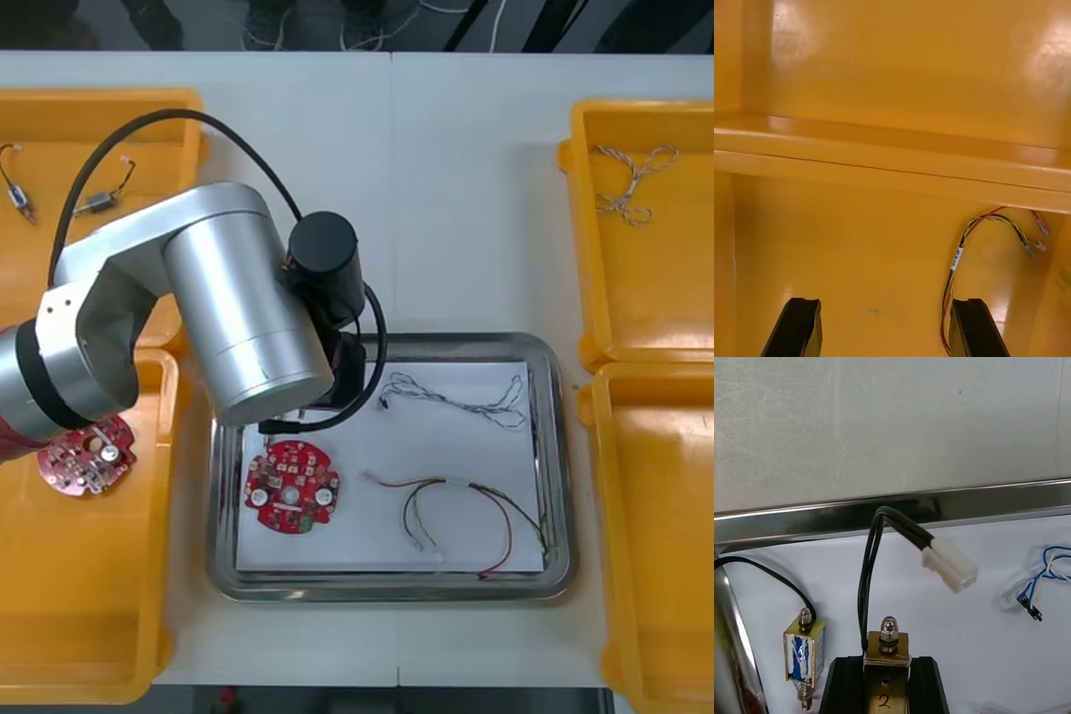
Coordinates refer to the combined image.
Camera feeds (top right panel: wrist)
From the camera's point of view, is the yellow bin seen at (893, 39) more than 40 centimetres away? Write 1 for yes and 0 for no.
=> 0
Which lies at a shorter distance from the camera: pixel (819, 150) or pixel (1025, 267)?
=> Pixel (819, 150).
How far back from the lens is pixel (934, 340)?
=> 30.1 centimetres.
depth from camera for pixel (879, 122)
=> 24.7 centimetres.
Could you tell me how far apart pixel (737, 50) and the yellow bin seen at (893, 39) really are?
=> 12.8 centimetres.
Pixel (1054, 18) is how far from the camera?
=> 22.0 centimetres.
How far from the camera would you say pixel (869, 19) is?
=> 22.5 centimetres.
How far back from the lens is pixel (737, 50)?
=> 23.1 centimetres.
